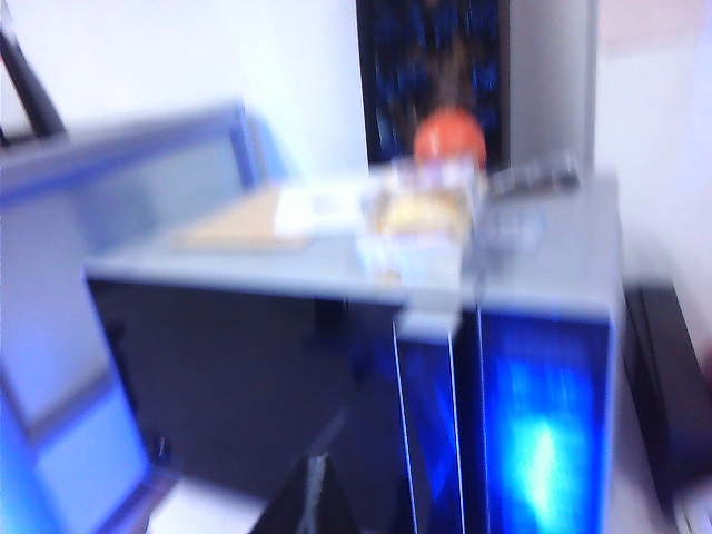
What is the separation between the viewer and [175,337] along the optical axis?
453 mm

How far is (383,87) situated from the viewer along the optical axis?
2.615 feet

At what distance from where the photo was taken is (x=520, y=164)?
0.874m

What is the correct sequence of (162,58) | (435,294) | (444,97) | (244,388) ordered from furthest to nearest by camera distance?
(162,58), (444,97), (244,388), (435,294)

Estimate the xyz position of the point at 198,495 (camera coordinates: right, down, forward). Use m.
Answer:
(-0.179, 0.252, 0.557)

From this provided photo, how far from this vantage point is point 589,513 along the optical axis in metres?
0.337

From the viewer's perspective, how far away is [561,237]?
0.381m

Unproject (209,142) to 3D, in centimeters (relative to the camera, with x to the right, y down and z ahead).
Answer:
(-26.4, -21.2, 87.8)

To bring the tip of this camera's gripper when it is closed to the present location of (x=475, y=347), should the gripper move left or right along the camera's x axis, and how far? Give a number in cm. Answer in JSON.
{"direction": "right", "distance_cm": 8.2}

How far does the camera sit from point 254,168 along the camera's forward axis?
39.58 inches

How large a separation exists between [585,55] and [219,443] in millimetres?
744

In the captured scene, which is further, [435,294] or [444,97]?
[444,97]

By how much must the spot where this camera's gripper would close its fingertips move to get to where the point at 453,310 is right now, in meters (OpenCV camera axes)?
(0.065, -0.009, 0.217)

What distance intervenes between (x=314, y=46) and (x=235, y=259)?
2.037 feet

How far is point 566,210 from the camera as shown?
437mm

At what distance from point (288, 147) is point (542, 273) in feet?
2.536

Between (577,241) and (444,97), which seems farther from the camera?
(444,97)

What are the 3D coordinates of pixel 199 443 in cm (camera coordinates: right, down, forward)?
(-16.2, 17.8, 50.7)

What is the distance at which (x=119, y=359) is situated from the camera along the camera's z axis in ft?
1.657

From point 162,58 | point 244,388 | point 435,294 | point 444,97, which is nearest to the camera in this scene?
point 435,294

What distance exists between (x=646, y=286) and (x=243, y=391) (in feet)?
1.773

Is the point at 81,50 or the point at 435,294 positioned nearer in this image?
the point at 435,294

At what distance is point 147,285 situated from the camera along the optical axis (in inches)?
17.32

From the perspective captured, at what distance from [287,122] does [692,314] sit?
755mm

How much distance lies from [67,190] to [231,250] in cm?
30.5

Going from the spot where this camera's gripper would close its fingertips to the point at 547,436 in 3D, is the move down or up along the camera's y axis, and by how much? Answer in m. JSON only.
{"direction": "down", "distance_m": 0.074}

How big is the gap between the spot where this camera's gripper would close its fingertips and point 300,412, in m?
0.334
